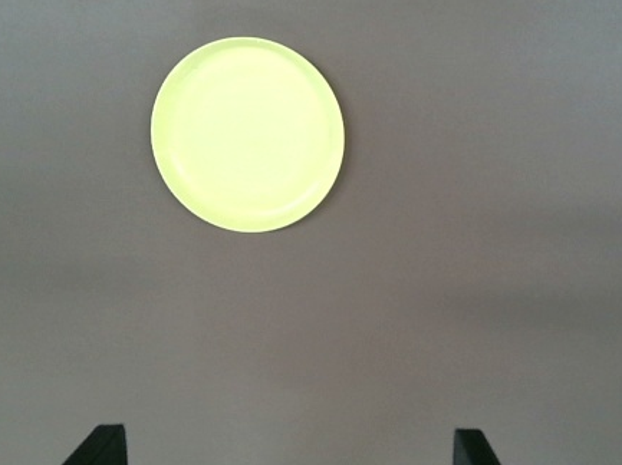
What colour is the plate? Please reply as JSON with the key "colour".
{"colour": "yellow-green"}
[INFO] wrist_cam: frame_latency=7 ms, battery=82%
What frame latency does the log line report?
The log line reports a frame latency of 7 ms.
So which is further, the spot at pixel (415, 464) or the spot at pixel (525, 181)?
the spot at pixel (415, 464)
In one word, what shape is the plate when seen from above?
Round
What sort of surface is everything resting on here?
A plain grey surface
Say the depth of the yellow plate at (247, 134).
approx. 55.3 cm
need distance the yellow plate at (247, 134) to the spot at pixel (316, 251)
approx. 13.8 cm
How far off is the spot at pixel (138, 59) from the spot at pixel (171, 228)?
approx. 16.9 cm
